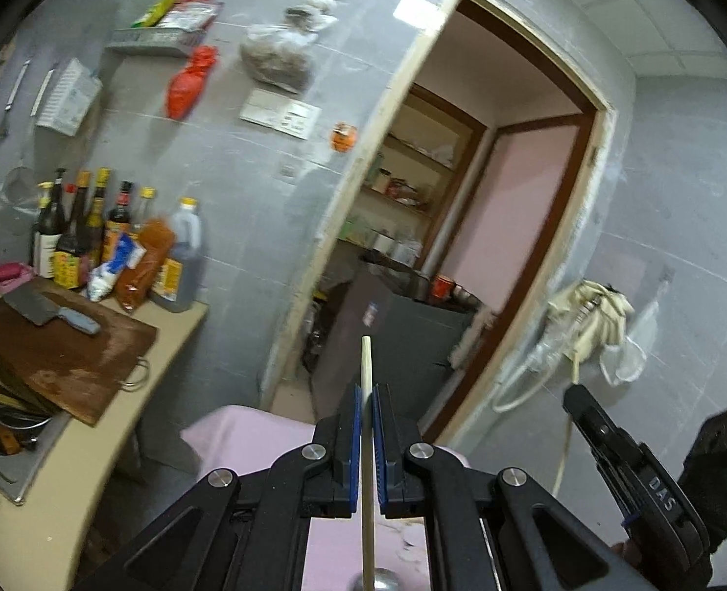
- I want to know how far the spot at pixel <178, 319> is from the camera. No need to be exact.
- Around 0.58 meters.
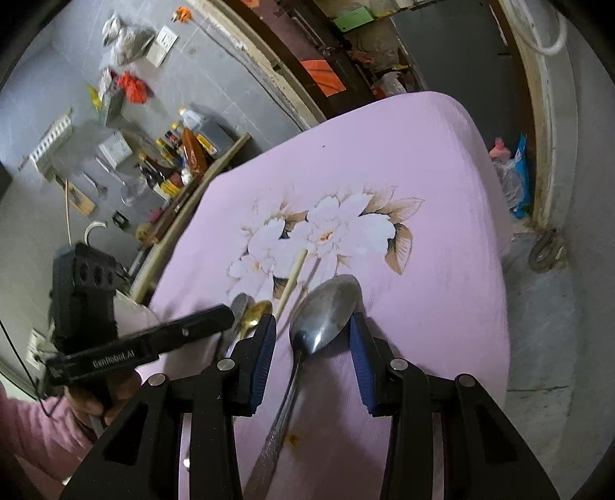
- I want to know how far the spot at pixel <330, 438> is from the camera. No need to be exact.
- Around 0.09 meters.
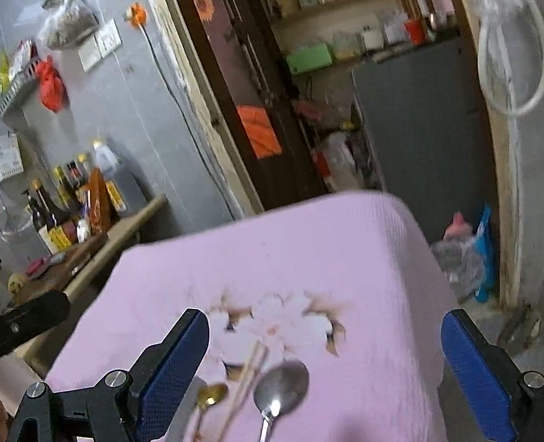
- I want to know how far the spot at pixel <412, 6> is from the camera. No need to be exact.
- Around 1.34 meters.
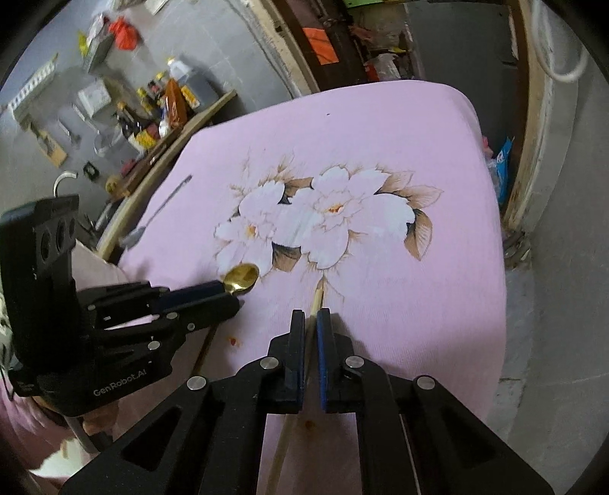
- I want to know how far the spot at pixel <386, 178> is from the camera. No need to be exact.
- Around 0.16 meters.
